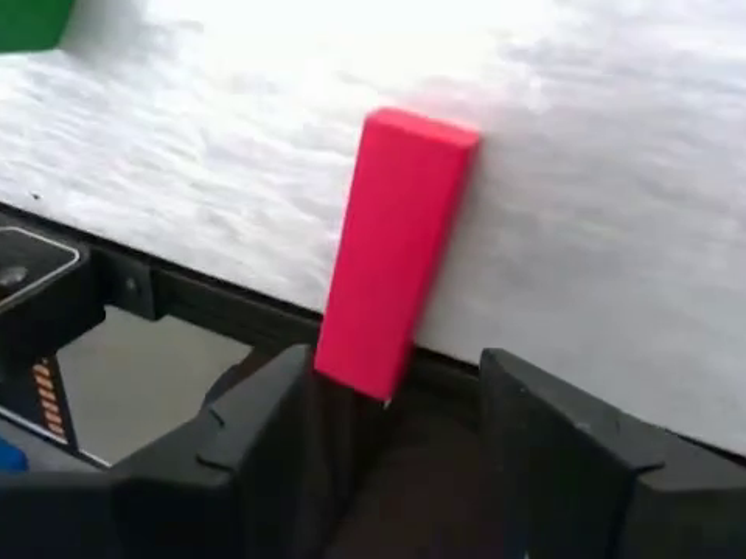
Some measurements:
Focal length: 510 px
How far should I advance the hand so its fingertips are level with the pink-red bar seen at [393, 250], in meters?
0.024
